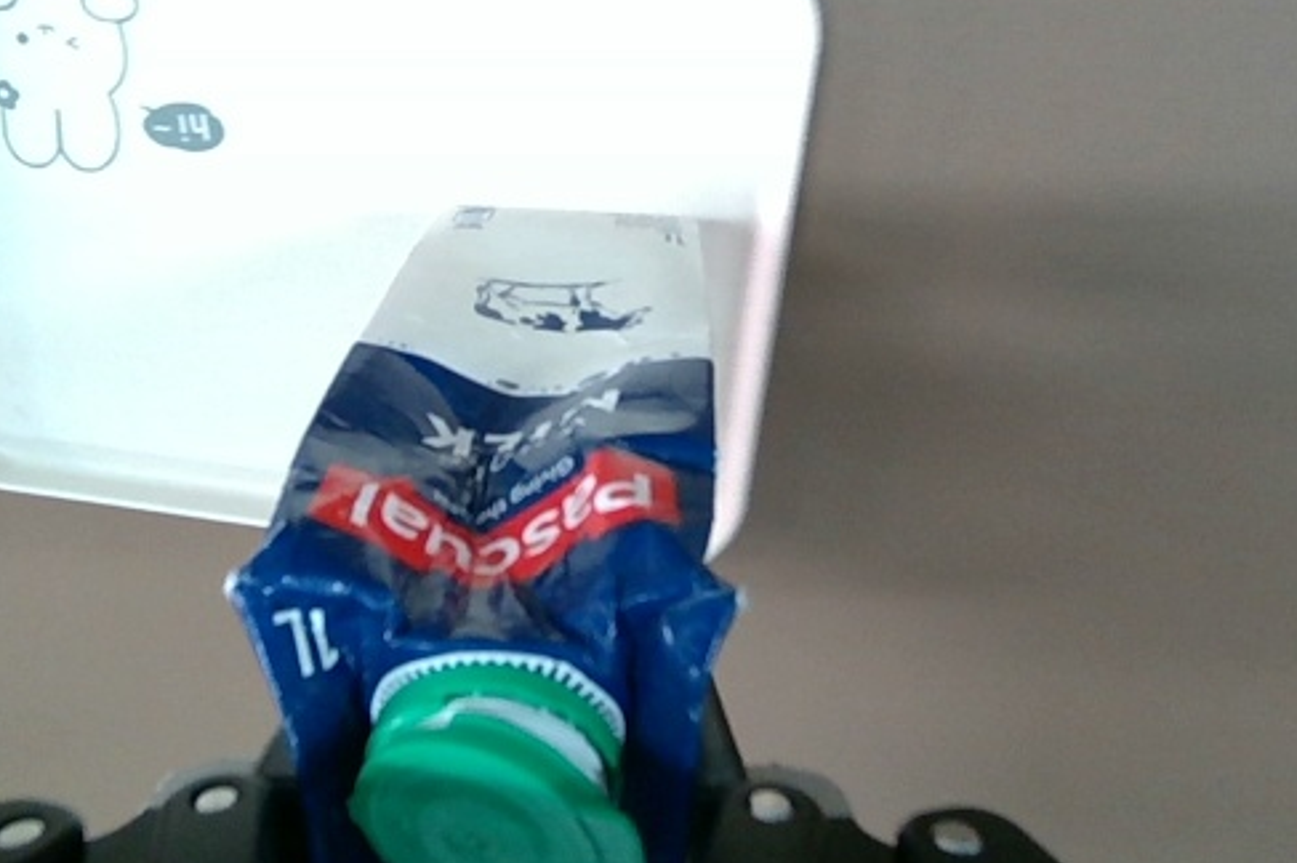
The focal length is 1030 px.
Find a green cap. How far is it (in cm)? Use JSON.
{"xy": [491, 755], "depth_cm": 11.5}
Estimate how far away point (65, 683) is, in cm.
42.4
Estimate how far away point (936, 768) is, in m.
0.395
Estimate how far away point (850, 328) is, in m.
0.343
